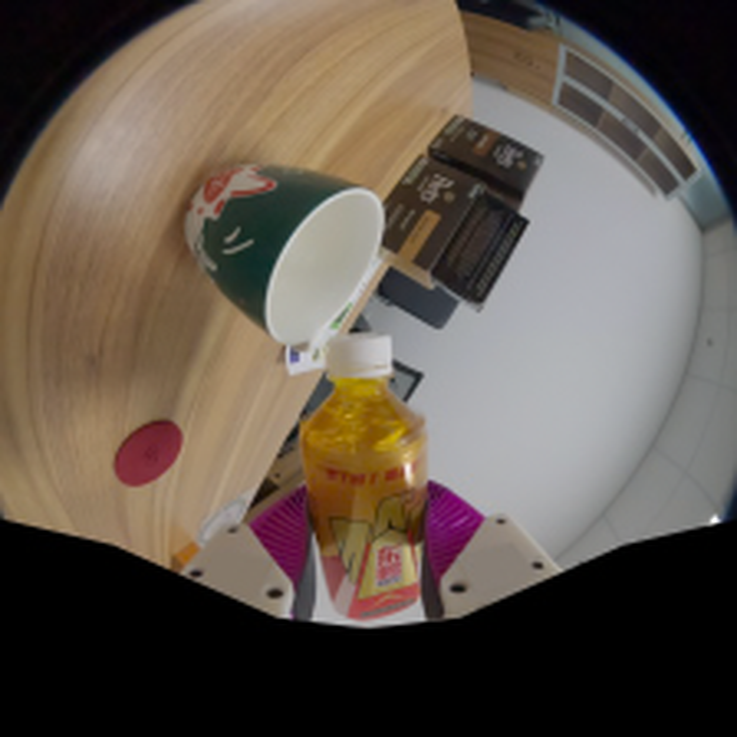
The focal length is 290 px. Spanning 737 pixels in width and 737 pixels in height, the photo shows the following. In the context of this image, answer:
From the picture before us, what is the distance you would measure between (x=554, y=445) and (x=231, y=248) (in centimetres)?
171.2

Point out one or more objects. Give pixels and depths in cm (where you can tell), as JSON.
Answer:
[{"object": "dark red round coaster", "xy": [146, 455], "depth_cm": 19.9}, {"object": "green cup", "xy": [284, 248], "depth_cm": 10.0}, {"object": "low shelf", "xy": [626, 100]}, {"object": "white cap", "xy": [356, 353], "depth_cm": 10.6}, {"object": "round wooden table", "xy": [166, 199], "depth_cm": 10.7}]

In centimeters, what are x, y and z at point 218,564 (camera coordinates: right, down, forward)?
(-4.8, 6.2, 6.4)

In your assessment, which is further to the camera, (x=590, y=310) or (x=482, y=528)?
(x=590, y=310)

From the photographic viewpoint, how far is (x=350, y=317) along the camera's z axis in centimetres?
47.2

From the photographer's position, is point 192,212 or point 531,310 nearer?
point 192,212

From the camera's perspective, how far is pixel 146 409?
18.3cm

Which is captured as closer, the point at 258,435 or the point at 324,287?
the point at 324,287

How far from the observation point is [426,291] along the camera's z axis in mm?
1244

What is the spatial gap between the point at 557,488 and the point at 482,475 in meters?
0.52

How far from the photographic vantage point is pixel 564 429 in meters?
1.31

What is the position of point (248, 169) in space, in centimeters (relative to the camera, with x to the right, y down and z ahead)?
(-6.7, -10.9, 11.9)

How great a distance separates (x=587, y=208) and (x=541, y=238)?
46.4cm

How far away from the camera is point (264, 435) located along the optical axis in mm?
453

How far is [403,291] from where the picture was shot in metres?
1.25

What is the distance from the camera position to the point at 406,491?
0.333ft

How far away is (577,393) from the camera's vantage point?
1271 millimetres

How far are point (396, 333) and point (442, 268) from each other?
125.4 cm
